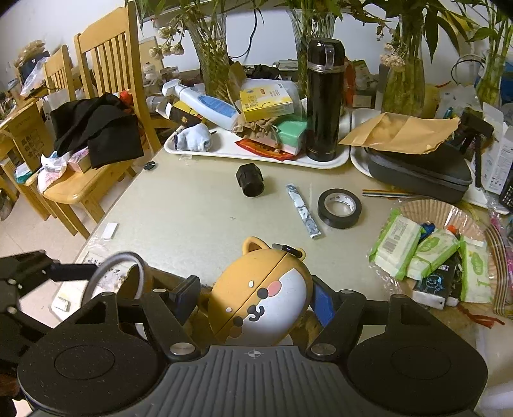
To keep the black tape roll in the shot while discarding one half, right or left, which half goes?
left

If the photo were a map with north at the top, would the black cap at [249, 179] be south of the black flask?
yes

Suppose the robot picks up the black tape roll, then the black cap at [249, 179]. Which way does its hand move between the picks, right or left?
left

